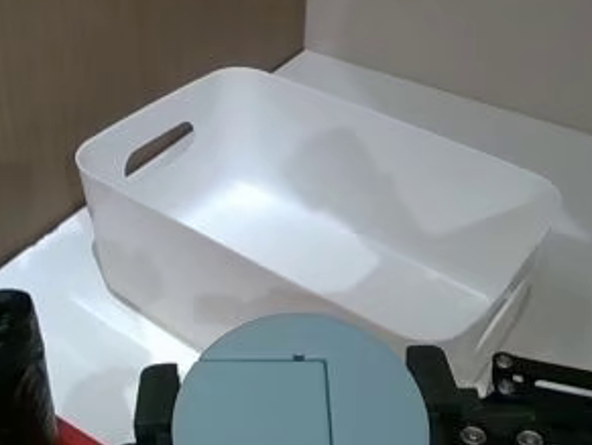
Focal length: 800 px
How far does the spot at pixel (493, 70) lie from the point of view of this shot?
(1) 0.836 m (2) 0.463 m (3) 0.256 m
1
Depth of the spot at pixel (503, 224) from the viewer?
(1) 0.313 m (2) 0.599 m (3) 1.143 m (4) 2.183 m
2
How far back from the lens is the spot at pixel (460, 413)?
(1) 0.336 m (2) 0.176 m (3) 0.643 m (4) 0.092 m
2
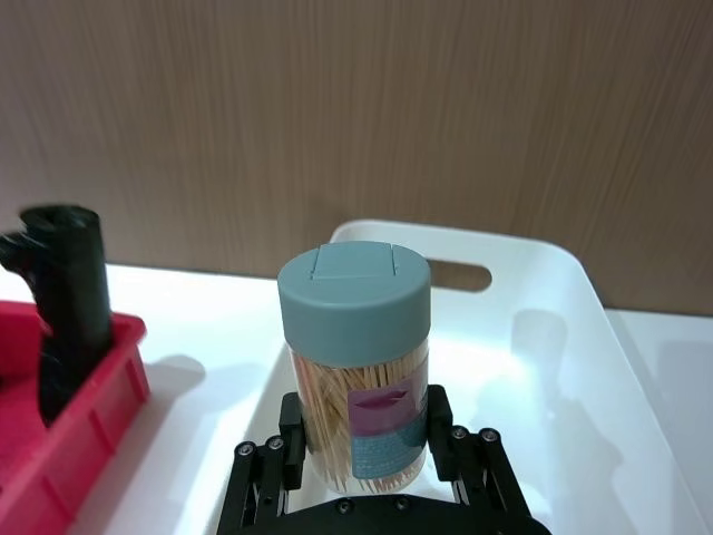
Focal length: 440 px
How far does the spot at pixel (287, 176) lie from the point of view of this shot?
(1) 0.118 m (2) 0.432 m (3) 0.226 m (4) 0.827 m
2
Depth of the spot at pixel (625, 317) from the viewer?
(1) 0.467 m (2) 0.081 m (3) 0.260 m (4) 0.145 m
1
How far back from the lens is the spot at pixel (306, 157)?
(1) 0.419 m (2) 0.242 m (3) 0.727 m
1
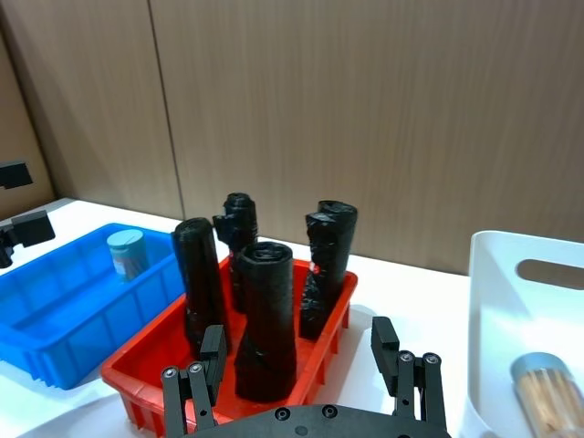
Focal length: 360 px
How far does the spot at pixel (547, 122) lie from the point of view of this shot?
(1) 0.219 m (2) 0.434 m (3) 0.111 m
2
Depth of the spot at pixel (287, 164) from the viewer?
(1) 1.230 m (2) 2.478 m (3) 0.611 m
3
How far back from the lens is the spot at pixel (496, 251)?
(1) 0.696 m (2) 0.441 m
2
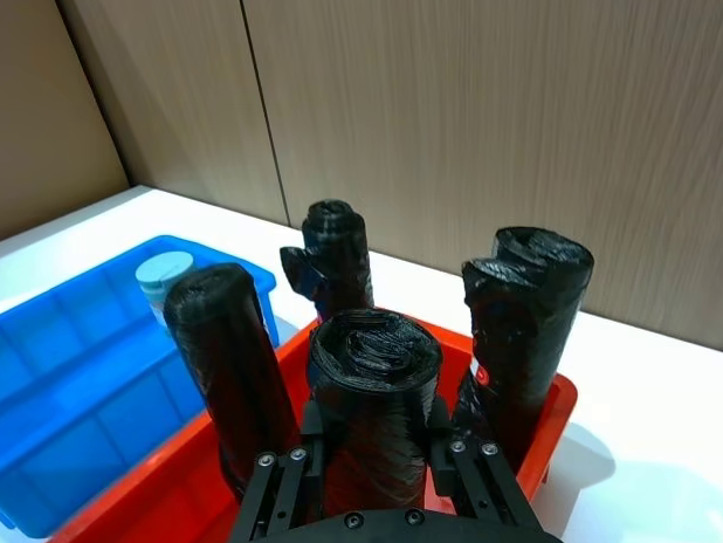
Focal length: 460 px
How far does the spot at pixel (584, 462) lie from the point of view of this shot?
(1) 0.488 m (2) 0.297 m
2
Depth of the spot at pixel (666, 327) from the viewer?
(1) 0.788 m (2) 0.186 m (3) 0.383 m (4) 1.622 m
3
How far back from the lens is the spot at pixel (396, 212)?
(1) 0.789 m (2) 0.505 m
2
